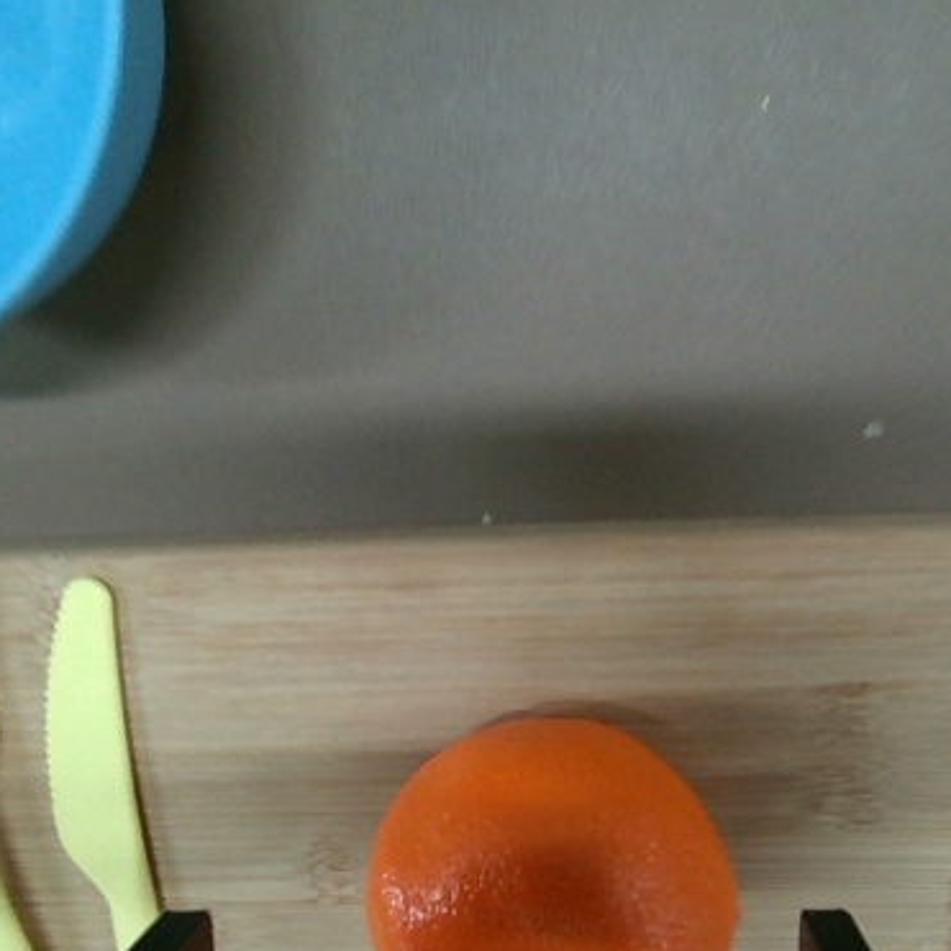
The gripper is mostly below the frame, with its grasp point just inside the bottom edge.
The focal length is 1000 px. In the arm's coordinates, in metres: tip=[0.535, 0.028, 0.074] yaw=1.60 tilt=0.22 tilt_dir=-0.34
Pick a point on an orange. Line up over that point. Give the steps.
Orange: at (552, 906)
Spot straight below the gripper: (524, 864)
Error right in the image ≈ 0.006 m
Error up in the image ≈ -0.007 m
Image right, in the arm's axes = (cos(yaw), sin(yaw)) = (cos(1.60), sin(1.60)) = (-0.029, 1.000)
Image up, in the arm's axes = (-sin(yaw), cos(yaw)) = (-1.000, -0.029)
Move = error right × image right + error up × image up = 0.006 × (-0.029, 1.000) + (-0.007) × (-1.000, -0.029) = (0.007, 0.006) m
Goal = tip + move = (0.535, 0.028) + (0.007, 0.006) = (0.542, 0.034) m
Distance to move = √(0.007² + 0.006²) = 0.009 m
Lined up already (within 0.02 m)? 0.009 < 0.02, so yes
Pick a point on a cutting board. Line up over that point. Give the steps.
Cutting board: at (875, 678)
Spot straight below the gripper: (524, 864)
Error right in the image ≈ 0.073 m
Error up in the image ≈ 0.015 m
Image right, in the arm's axes = (cos(yaw), sin(yaw)) = (cos(1.60), sin(1.60)) = (-0.029, 1.000)
Image up, in the arm's axes = (-sin(yaw), cos(yaw)) = (-1.000, -0.029)
Move = error right × image right + error up × image up = 0.073 × (-0.029, 1.000) + 0.015 × (-1.000, -0.029) = (-0.017, 0.073) m
Goal = tip + move = (0.535, 0.028) + (-0.017, 0.073) = (0.518, 0.101) m
Distance to move = √((-0.017)² + 0.073²) = 0.075 m
Lined up already (within 0.02 m)? 0.075 ≥ 0.02, so no
